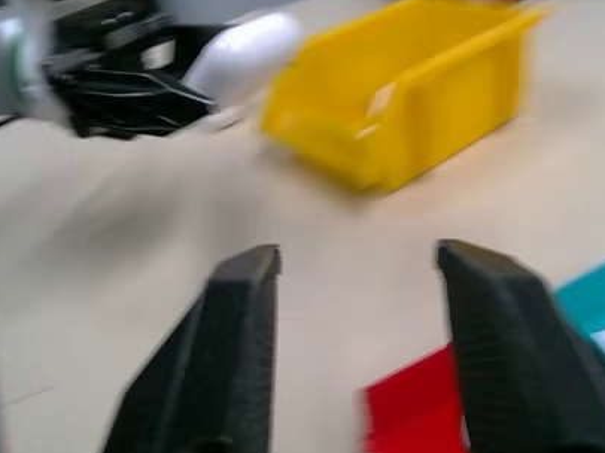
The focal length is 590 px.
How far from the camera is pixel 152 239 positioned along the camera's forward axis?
1.292ft

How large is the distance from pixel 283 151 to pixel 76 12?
20.8 cm

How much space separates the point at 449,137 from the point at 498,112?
50 mm

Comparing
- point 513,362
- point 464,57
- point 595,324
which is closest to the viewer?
point 513,362

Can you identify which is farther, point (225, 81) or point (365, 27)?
point (365, 27)

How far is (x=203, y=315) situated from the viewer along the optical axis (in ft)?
0.24

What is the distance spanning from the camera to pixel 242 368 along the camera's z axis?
66mm

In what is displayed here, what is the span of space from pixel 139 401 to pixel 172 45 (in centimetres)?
27.6

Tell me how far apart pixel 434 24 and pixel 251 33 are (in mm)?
240

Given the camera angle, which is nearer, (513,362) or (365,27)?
(513,362)

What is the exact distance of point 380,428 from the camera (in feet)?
0.75

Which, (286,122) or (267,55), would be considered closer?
(267,55)

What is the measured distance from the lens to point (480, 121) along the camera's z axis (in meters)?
0.40

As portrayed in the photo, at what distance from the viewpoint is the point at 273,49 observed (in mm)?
283

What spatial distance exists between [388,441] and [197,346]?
0.18 m

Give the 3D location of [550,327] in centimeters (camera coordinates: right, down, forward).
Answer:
(3.0, 1.2, 6.8)

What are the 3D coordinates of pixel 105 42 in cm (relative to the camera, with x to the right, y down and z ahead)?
(-10.0, -9.4, 29.7)

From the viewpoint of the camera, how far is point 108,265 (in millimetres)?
376

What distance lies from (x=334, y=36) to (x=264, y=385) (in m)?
0.39

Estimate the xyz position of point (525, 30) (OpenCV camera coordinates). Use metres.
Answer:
(0.153, -0.134, 0.389)

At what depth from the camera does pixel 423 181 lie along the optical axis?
0.40 meters

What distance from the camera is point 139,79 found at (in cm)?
27.6

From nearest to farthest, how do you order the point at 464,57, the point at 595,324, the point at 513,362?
the point at 513,362 < the point at 595,324 < the point at 464,57
